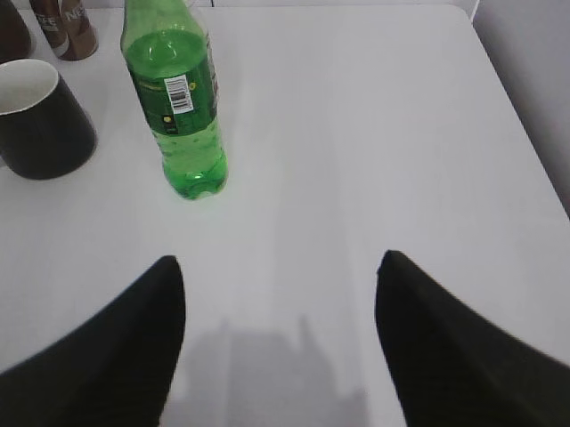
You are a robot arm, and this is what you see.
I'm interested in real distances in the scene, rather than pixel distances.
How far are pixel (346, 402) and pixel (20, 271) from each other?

27.4cm

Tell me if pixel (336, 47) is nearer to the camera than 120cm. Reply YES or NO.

YES

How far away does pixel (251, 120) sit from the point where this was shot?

44.6cm

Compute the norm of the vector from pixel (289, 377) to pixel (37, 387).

26.9cm

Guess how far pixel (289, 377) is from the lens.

31.2cm

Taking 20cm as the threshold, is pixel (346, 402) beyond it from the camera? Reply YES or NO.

YES

